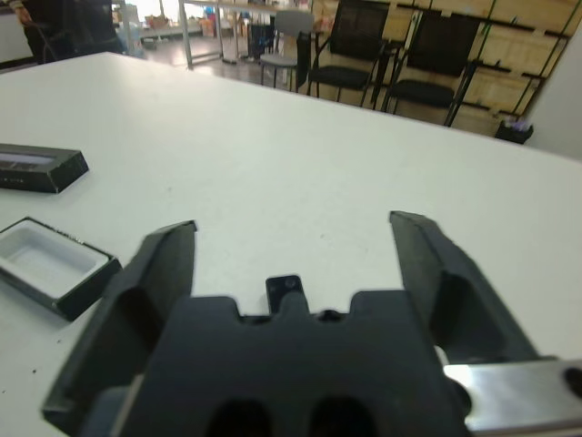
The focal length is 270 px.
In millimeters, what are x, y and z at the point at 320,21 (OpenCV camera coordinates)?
(176, -1871, 2368)

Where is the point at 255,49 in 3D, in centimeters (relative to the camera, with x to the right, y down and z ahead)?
(-57.1, -230.5, 337.5)

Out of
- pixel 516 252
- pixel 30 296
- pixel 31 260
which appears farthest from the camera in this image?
pixel 516 252

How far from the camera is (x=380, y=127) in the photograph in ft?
1.727

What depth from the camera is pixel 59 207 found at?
0.268 m

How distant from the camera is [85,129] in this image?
410 mm

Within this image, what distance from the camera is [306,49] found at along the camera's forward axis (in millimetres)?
2054

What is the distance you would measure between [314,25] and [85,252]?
101.33 inches

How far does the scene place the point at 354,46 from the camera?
7.067ft

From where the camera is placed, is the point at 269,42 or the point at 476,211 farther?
the point at 269,42

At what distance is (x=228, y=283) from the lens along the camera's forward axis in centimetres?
21.8

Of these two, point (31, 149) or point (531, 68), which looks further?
point (531, 68)

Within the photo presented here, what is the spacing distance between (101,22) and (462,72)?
2475 mm

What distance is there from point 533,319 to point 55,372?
34.3cm

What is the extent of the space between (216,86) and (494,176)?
23.99 inches

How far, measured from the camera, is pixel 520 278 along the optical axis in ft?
0.824

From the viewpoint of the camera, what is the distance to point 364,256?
0.255 meters

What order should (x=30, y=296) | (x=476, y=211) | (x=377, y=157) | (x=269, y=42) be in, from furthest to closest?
(x=269, y=42), (x=377, y=157), (x=476, y=211), (x=30, y=296)

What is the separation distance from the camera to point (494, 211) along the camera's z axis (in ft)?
1.101

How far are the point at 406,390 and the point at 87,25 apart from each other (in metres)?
2.421

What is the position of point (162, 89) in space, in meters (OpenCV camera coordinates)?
(-0.304, -0.316, 0.590)

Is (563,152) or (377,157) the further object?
(563,152)

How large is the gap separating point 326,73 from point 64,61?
179.2 cm
